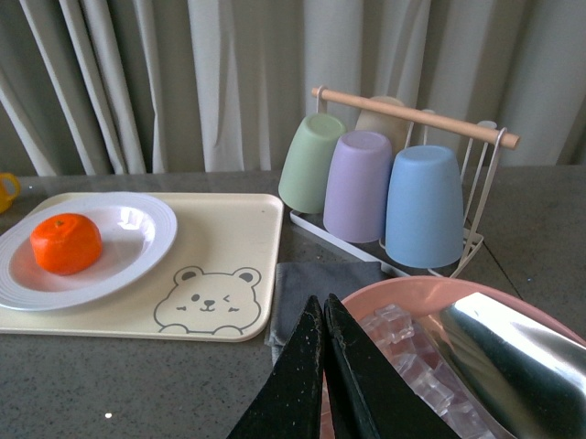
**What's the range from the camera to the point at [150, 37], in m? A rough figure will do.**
0.51

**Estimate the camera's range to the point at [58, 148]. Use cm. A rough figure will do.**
65

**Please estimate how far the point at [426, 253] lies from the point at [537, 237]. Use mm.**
242

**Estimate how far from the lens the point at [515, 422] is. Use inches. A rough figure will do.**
9

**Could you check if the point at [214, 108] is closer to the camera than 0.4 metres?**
No

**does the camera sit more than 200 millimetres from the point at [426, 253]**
Yes

